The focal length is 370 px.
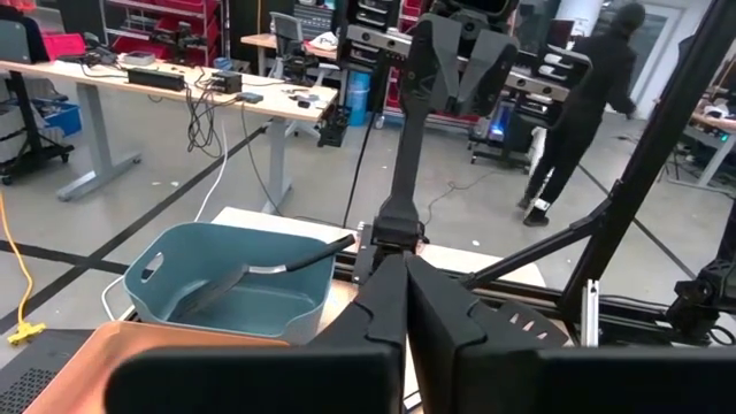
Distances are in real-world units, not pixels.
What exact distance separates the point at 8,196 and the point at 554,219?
381.8 centimetres

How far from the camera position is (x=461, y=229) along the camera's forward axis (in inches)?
107.21

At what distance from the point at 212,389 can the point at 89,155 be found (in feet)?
11.578

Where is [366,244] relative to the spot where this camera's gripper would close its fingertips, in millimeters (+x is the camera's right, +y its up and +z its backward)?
(-20, -54, -691)

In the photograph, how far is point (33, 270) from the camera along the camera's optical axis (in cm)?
175.8

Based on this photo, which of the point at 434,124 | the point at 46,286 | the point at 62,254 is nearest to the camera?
the point at 46,286

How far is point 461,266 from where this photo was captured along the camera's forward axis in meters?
0.832

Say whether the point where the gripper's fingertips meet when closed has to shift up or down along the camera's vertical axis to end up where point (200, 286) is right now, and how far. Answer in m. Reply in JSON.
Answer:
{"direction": "down", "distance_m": 0.108}

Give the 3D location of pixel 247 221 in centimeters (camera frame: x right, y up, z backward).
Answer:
(-28.5, -2.5, -85.9)

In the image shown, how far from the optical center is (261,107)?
1.907 m

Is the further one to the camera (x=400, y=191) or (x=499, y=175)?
(x=499, y=175)

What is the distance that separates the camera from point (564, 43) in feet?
11.273

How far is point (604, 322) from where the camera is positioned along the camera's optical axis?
28.27 inches

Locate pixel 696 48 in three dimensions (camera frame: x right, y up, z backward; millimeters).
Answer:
(437, 217, -496)

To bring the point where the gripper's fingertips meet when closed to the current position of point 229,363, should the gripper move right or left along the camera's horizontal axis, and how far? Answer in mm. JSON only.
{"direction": "left", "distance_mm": 24}

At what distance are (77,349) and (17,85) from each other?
243.1cm

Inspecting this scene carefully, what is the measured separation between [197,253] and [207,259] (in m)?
0.019

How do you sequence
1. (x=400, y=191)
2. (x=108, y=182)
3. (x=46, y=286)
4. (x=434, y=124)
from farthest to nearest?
(x=434, y=124) → (x=108, y=182) → (x=46, y=286) → (x=400, y=191)

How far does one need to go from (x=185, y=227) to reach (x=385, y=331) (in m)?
0.624

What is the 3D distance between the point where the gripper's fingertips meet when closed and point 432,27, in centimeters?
20.6

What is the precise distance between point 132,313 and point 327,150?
317.8 centimetres

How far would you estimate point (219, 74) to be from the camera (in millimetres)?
2086

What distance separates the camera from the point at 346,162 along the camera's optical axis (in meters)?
3.449

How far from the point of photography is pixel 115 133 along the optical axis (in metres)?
3.201

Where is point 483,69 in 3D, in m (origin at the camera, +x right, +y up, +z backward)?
(0.074, 0.093, -0.245)

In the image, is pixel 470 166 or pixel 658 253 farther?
pixel 470 166
